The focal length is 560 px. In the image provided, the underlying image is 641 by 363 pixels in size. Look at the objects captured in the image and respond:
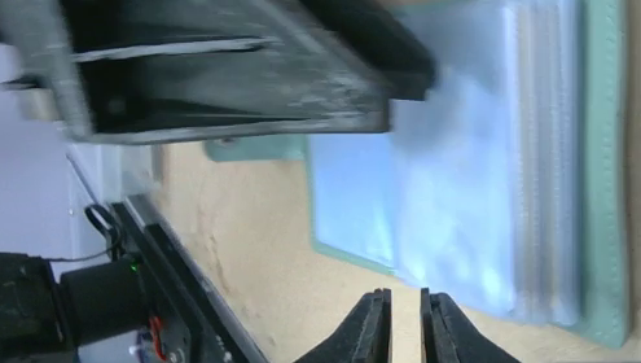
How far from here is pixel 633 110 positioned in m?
0.135

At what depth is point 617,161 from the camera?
0.450 feet

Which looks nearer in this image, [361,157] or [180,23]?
[180,23]

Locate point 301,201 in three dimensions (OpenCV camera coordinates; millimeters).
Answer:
(-8, 10, 291)

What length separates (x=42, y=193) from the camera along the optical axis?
29.79 inches

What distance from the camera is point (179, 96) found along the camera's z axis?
0.528ft

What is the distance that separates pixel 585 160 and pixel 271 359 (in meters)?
0.262

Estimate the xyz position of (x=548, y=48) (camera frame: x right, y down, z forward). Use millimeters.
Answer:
(59, -35, 139)

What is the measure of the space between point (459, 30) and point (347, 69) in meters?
0.044

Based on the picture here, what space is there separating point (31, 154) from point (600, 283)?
0.714 meters

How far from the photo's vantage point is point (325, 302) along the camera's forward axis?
287mm

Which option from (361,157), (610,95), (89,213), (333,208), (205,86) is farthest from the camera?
(89,213)

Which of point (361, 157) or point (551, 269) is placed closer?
point (551, 269)

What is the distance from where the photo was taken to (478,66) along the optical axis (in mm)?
154

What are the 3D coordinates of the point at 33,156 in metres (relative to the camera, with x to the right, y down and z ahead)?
(-0.335, -0.030, 0.728)

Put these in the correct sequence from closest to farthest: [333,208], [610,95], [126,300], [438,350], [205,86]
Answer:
[438,350]
[610,95]
[205,86]
[333,208]
[126,300]

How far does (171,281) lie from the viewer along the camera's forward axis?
0.461 metres

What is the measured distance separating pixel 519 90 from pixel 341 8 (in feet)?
0.196

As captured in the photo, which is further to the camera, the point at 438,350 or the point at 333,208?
the point at 333,208

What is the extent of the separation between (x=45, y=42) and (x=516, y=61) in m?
0.119

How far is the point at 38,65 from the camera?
0.521ft

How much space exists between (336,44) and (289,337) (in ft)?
0.746

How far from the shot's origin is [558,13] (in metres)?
0.137
